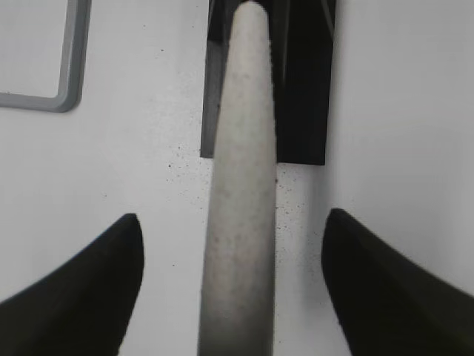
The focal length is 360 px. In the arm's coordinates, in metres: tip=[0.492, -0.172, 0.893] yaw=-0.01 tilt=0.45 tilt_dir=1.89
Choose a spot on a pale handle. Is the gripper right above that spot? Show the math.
Pale handle: pixel (241, 193)
Spot straight below the gripper: (234, 240)
Error right in the picture ~ 0.007 m
Error up in the picture ~ 0.019 m
Picture right, in the arm's axes = (cos(yaw), sin(yaw)) = (cos(-0.01), sin(-0.01)) = (1.000, -0.010)
Picture up, in the arm's axes = (-sin(yaw), cos(yaw)) = (0.010, 1.000)
Move = error right * picture right + error up * picture up = 0.007 * (1.000, -0.010) + 0.019 * (0.010, 1.000) = (0.007, 0.019) m
New position = tip + move = (0.492, -0.172) + (0.007, 0.019) = (0.499, -0.153) m
Length of the move = sqrt(0.007**2 + 0.019**2) = 0.02025 m
Lined up (within 0.02 m)? 0.02025 >= 0.02, so no
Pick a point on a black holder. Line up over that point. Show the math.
Black holder: pixel (300, 82)
Spot straight below the gripper: (234, 240)
Error right in the picture ~ 0.026 m
Error up in the picture ~ 0.074 m
Picture right, in the arm's axes = (cos(yaw), sin(yaw)) = (cos(-0.01), sin(-0.01)) = (1.000, -0.010)
Picture up, in the arm's axes = (-sin(yaw), cos(yaw)) = (0.010, 1.000)
Move = error right * picture right + error up * picture up = 0.026 * (1.000, -0.010) + 0.074 * (0.010, 1.000) = (0.027, 0.074) m
New position = tip + move = (0.492, -0.172) + (0.027, 0.074) = (0.519, -0.098) m
Length of the move = sqrt(0.027**2 + 0.074**2) = 0.079 m
Already lined up (within 0.02 m)? 0.079 >= 0.02, so no
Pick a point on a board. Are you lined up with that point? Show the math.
Board: pixel (67, 92)
Spot straight below the gripper: (234, 240)
Error right in the picture ~ -0.124 m
Error up in the picture ~ 0.072 m
Picture right, in the arm's axes = (cos(yaw), sin(yaw)) = (cos(-0.01), sin(-0.01)) = (1.000, -0.010)
Picture up, in the arm's axes = (-sin(yaw), cos(yaw)) = (0.010, 1.000)
Move = error right * picture right + error up * picture up = -0.124 * (1.000, -0.010) + 0.072 * (0.010, 1.000) = (-0.123, 0.073) m
New position = tip + move = (0.492, -0.172) + (-0.123, 0.073) = (0.369, -0.099) m
Length of the move = sqrt((-0.123)**2 + 0.073**2) = 0.143 m
Lined up (within 0.02 m)? 0.143 >= 0.02, so no
